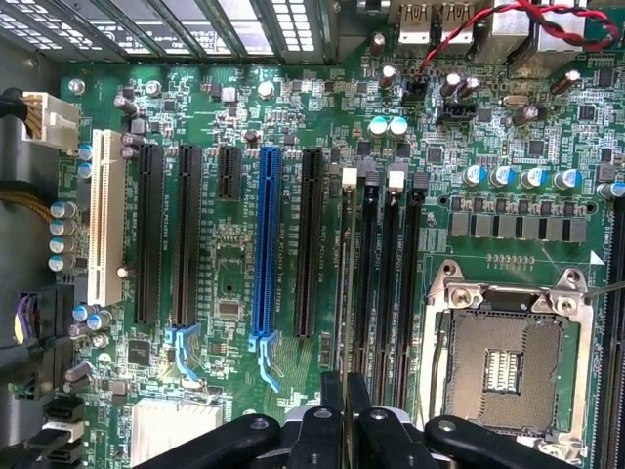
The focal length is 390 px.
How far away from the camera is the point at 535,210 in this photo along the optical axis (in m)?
0.180

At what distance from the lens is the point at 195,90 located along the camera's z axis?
0.194 m

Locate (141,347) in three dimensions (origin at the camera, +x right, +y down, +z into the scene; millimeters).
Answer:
(-90, 57, 202)

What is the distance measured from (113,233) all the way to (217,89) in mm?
89

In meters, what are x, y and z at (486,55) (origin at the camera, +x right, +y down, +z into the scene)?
(0.078, -0.082, 0.170)

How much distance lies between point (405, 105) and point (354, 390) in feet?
0.432

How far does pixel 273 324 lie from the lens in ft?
0.638

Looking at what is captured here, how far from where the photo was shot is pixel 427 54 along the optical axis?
17.9 cm

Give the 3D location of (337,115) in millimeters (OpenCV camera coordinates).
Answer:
(13, -60, 188)

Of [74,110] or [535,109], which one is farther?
[74,110]

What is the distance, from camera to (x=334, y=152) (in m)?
0.188

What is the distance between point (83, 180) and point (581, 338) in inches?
10.16

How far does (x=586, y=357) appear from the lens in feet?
0.587

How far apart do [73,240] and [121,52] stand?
0.326ft

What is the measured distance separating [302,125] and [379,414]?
13.6cm

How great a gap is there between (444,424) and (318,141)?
13.6 centimetres

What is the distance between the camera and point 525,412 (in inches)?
7.16

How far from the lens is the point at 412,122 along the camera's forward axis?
0.184 m

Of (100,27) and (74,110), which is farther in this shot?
(74,110)

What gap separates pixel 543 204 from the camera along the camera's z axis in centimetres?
17.9
